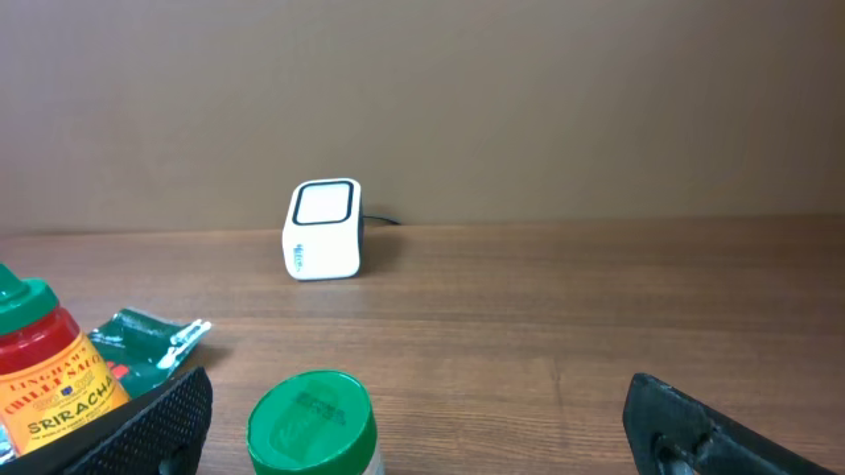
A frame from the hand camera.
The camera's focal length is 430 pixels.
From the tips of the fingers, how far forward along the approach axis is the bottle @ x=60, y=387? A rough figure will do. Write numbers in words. ten centimetres
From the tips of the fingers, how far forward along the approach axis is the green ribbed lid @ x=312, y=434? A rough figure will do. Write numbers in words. eight centimetres
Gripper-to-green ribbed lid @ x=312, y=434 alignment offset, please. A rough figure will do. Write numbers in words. five centimetres to the left and eleven centimetres down
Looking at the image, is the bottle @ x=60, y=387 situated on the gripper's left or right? left
